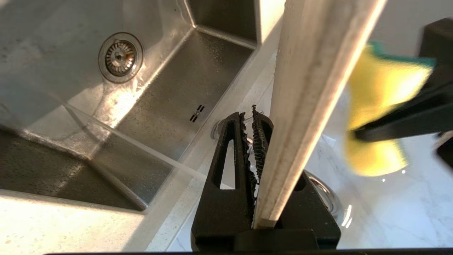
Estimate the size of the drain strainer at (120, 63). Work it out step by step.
Real size: about 11.2 cm
Opposite edges: (120, 32), (120, 82)
Size in the image = 82 - 32 = 50 px
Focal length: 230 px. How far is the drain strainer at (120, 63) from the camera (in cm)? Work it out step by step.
Distance = focal length * real size / size in the image = 230 * 11.2 / 50 = 51.5 cm
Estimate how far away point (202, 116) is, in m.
0.562
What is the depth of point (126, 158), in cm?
54.3
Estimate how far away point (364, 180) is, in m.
0.533
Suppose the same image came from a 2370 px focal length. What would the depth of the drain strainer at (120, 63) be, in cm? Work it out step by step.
Distance = focal length * real size / size in the image = 2370 * 11.2 / 50 = 530.9 cm
